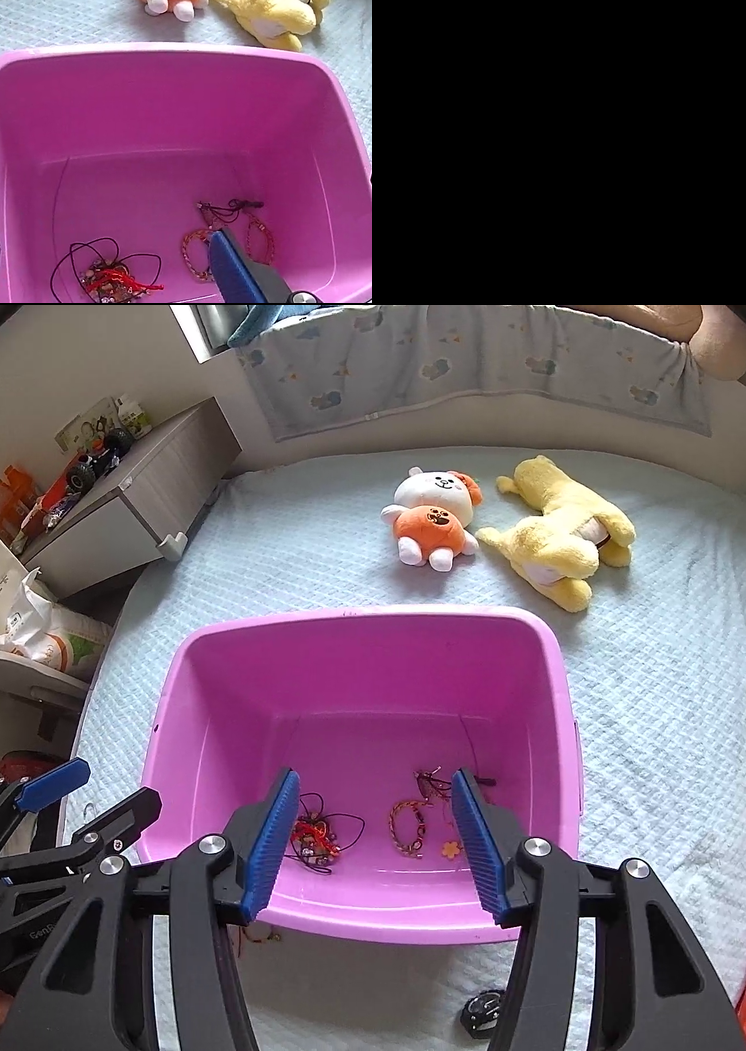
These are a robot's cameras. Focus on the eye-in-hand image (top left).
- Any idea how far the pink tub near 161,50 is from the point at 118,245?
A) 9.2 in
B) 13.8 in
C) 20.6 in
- A
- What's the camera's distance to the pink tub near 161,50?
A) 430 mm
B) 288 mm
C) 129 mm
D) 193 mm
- B
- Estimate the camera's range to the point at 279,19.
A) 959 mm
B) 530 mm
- B
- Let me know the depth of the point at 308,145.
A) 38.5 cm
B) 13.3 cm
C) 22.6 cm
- A
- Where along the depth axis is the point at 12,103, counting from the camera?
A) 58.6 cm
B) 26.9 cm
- B
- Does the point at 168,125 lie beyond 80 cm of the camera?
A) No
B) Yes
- A
